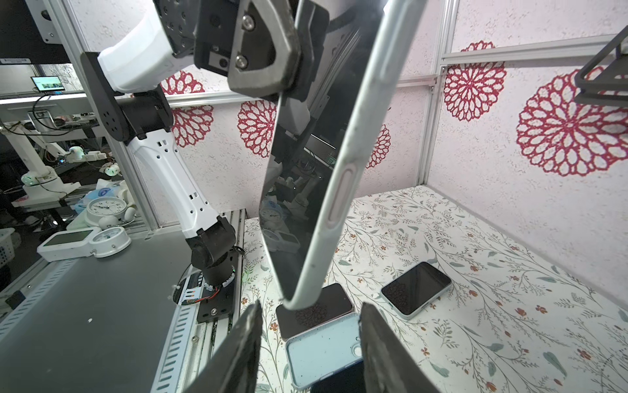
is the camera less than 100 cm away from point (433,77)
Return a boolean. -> True
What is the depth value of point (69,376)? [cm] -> 36.6 cm, roughly.
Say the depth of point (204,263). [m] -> About 0.439 m.
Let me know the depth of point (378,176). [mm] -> It's 894 mm away.
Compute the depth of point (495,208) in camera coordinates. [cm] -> Point (495,208) sits about 66.0 cm away.
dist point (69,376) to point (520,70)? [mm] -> Best guess: 1109 mm.
